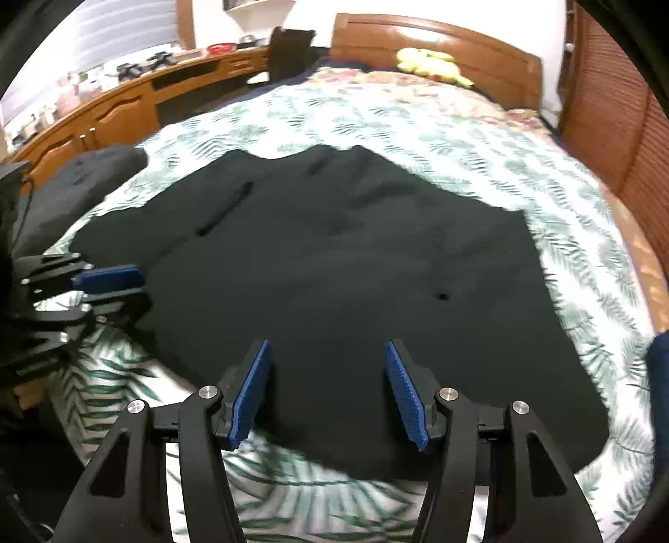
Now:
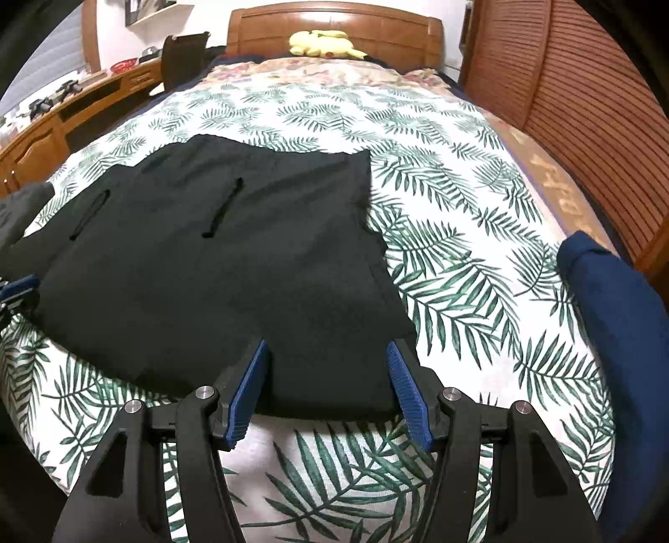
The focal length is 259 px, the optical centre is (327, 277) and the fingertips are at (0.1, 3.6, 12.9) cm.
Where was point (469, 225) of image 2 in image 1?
[595, 307]
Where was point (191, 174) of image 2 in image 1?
[368, 194]
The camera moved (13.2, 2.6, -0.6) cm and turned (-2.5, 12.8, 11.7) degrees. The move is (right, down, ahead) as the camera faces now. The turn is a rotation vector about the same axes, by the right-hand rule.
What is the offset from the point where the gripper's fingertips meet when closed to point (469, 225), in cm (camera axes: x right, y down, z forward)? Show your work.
Same point in image 1: (595, 307)
Lens distortion: too large to triangulate
Depth by eye ~ 27.6 cm
Right of the camera ~ 17.4 cm
Down from the camera ~ -6.3 cm
From the fingertips = (right, down, depth) - fingertips = (17.4, -6.3, 27.6) - (0.1, 3.6, 12.9) = (17.3, -9.9, 14.7) cm
Is that point where the fingertips would close? no
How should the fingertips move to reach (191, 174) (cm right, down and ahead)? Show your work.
Same point in image 1: (368, 194)
Lens distortion: too large to triangulate
Depth by eye ~ 26.1 cm
Right of the camera ~ -16.2 cm
Down from the camera ~ -12.4 cm
From the fingertips = (right, down, depth) - fingertips = (-16.2, -12.4, 26.1) - (0.1, 3.6, 12.9) = (-16.3, -16.0, 13.2) cm
Is that point where the fingertips would close? no
